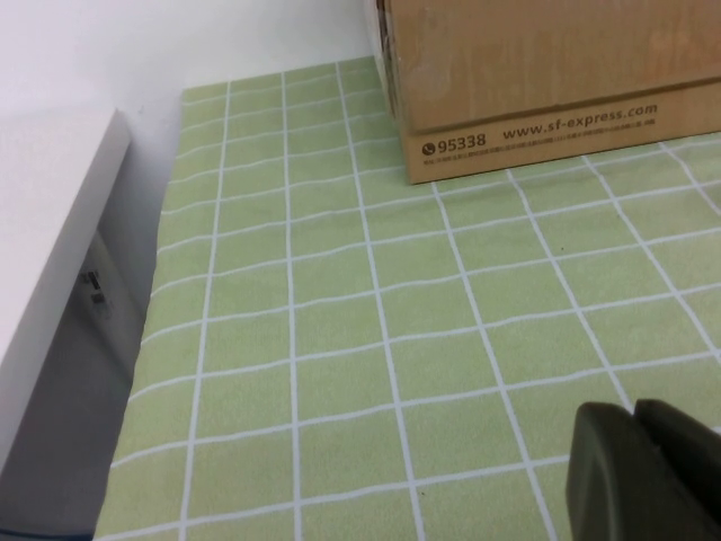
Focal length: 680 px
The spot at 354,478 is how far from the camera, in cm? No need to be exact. about 31 cm
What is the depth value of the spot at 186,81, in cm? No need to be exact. about 67 cm
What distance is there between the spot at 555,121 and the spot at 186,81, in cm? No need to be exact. about 38 cm
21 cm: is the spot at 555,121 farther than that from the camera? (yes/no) yes
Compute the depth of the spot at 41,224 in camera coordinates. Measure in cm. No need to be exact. about 52 cm
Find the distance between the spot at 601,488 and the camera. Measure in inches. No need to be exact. about 4 in
